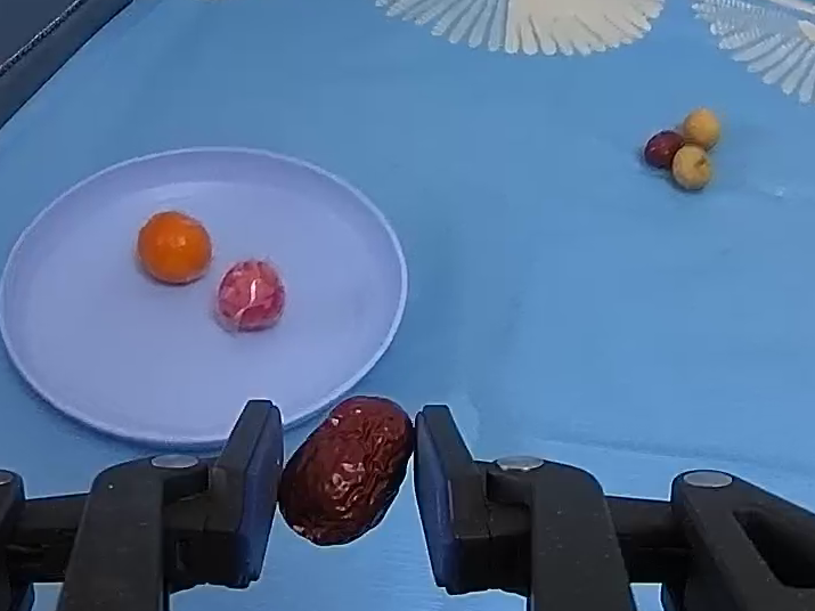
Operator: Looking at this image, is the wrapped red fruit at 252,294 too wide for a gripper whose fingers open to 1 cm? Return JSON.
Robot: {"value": true}
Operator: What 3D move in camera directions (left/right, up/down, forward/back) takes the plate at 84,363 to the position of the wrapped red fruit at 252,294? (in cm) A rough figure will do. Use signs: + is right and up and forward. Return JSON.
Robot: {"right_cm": 8, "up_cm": 3, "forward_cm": 1}
